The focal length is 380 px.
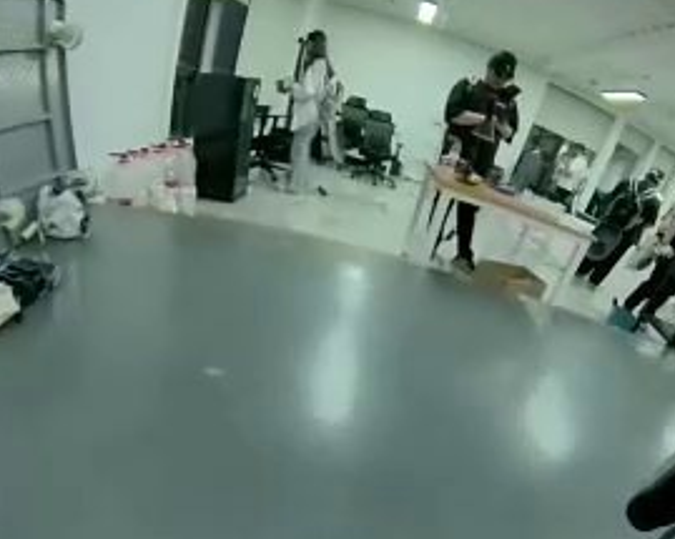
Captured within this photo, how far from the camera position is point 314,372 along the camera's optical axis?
1083mm

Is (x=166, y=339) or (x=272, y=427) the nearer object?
(x=272, y=427)

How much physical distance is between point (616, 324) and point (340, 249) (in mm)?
2177

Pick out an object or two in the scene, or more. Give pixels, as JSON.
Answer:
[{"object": "folded cart", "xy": [13, 78]}]

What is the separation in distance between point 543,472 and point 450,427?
289 millimetres

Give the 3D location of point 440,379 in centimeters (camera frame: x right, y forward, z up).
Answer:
(32.3, 114.3, -34.1)

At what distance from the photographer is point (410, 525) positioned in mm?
629

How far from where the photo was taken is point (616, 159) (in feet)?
19.976

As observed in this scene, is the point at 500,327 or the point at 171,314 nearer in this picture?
the point at 171,314

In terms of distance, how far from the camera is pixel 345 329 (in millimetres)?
1341

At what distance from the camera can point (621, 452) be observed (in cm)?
91.3

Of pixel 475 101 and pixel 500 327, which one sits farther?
pixel 475 101

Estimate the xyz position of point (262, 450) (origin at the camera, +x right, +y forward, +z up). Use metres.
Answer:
(-0.180, 0.783, -0.385)

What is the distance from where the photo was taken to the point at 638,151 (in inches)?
234.75

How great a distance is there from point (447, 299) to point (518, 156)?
5841mm

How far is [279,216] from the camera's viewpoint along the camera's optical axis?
347.5cm

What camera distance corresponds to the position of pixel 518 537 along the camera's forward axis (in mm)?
608

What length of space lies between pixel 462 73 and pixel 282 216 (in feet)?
14.596
